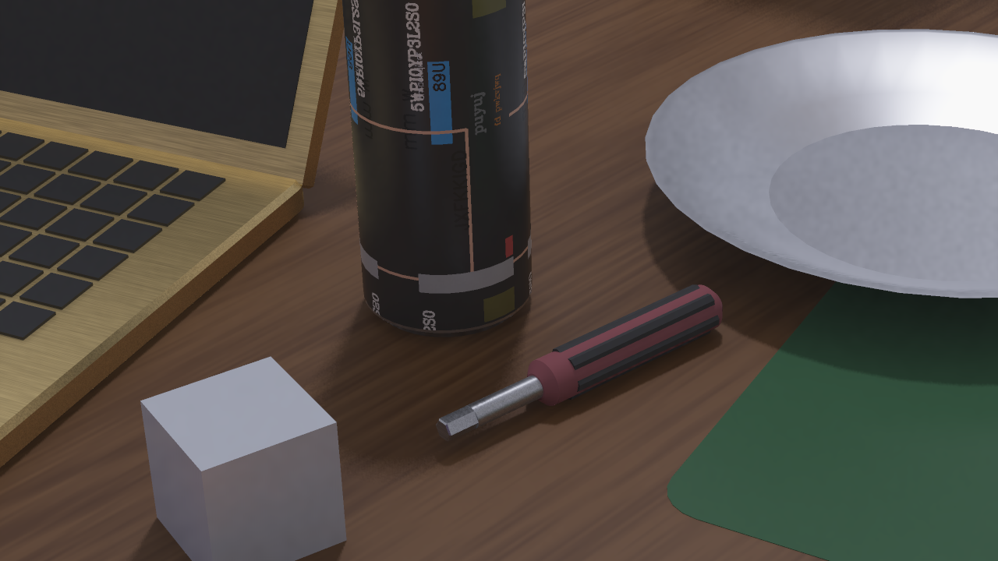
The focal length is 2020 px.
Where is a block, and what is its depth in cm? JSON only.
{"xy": [245, 467], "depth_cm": 50.3}
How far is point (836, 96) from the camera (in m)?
0.732
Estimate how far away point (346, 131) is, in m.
0.744
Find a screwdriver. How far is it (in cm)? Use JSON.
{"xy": [597, 357], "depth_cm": 58.2}
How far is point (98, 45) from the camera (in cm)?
71.8
